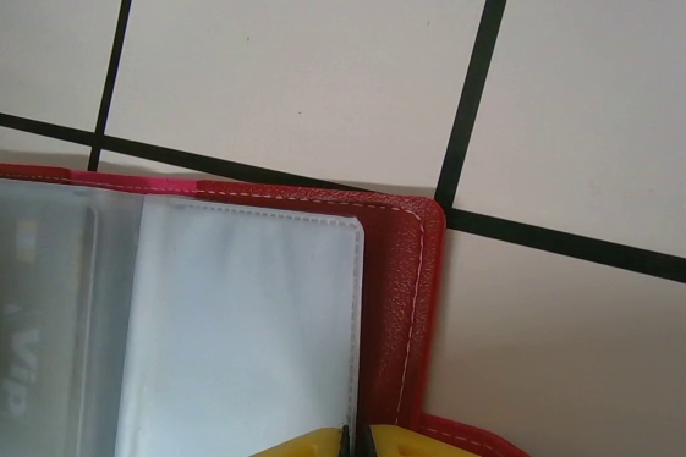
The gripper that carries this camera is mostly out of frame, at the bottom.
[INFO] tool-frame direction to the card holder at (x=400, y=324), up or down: Up.
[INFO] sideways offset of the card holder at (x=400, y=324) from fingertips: Right: 0.8 cm.
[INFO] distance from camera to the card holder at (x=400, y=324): 9.2 cm.
